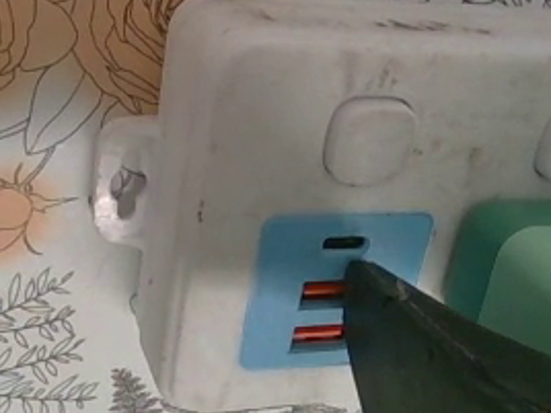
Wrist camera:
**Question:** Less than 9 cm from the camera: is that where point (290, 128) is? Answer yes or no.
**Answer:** No.

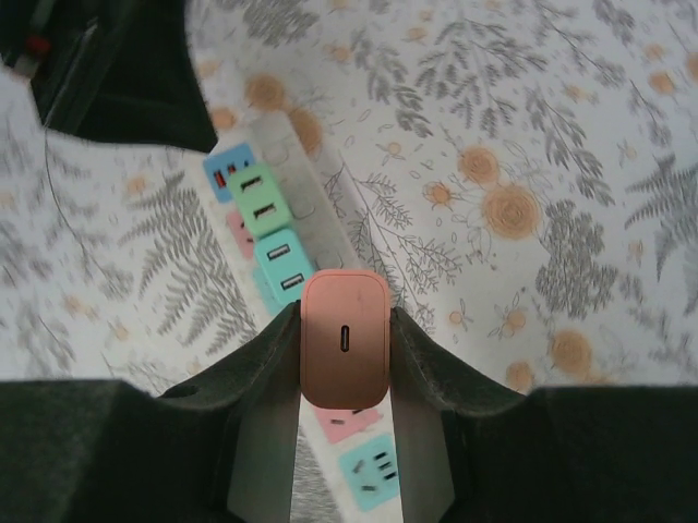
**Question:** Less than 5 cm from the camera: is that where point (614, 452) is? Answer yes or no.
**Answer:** Yes.

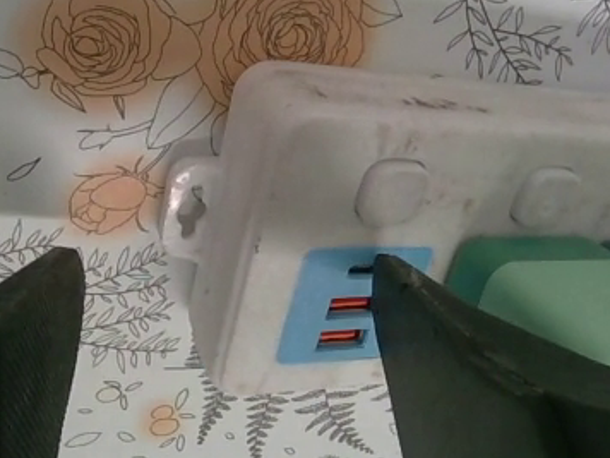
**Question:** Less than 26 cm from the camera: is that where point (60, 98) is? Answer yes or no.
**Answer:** Yes.

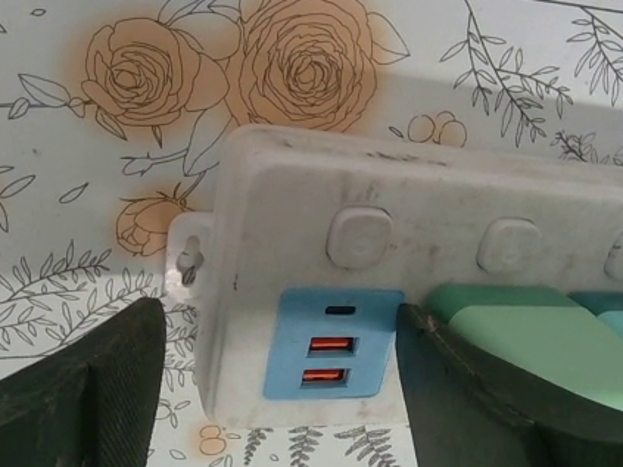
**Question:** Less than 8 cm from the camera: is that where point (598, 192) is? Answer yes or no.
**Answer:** No.

